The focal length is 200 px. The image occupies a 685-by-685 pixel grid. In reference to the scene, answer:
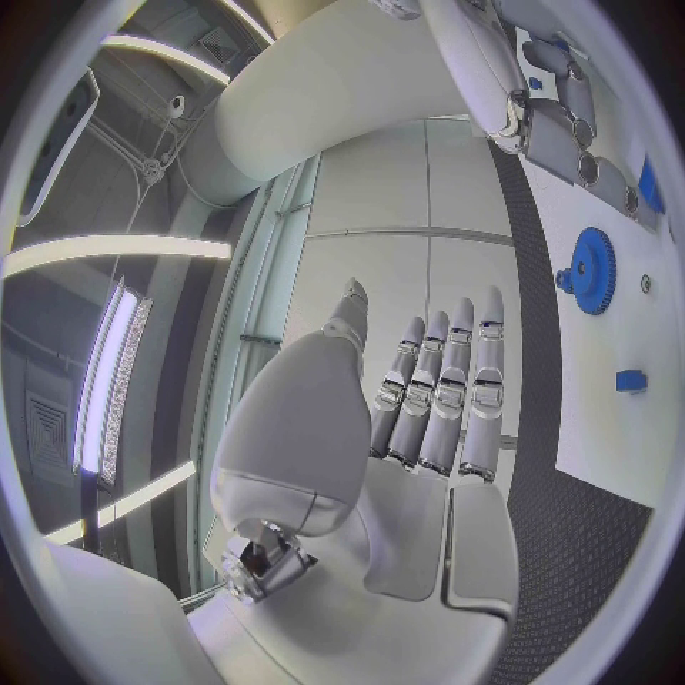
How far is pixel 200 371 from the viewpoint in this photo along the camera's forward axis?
1.414 meters

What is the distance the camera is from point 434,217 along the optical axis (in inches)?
37.49

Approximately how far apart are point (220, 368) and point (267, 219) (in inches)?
55.93

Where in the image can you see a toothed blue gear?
[588,270]

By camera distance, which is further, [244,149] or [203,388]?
[203,388]

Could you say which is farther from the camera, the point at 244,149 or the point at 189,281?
the point at 189,281

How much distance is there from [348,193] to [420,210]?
541mm

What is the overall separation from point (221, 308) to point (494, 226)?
210.3 cm

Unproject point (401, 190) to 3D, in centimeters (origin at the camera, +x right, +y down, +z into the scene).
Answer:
(35.8, -80.0, 106.4)

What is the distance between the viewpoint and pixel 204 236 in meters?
1.514

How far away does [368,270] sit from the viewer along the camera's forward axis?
1081 millimetres

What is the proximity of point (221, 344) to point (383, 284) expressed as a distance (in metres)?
1.575

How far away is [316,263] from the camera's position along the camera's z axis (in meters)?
1.252

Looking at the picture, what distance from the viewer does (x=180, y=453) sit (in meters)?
1.366

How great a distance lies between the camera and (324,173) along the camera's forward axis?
4.552 feet

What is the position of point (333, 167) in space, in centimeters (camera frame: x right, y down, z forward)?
(-10.6, -119.4, 136.0)

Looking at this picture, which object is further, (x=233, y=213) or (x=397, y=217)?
(x=233, y=213)

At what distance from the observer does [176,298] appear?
1.349 metres
